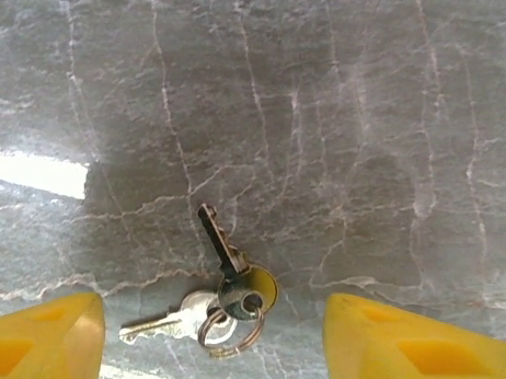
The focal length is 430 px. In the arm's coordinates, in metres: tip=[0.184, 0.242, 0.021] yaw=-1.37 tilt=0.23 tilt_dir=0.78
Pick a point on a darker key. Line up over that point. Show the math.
Darker key: pixel (213, 233)
Where the gripper would land: (217, 296)
Error right in the image ≈ -0.001 m
Error up in the image ≈ 0.015 m
Image right, in the arm's axes = (cos(yaw), sin(yaw)) = (cos(-1.37), sin(-1.37)) = (0.199, -0.980)
Image up, in the arm's axes = (-sin(yaw), cos(yaw)) = (0.980, 0.199)
Move = error right · image right + error up · image up = -0.001 · (0.199, -0.980) + 0.015 · (0.980, 0.199) = (0.015, 0.004) m
New position = tip + move = (0.184, 0.242) + (0.015, 0.004) = (0.199, 0.246) m
Length of the move = √(0.015² + 0.004²) = 0.016 m
Lined up already (within 0.02 m)? 0.016 < 0.02, so yes
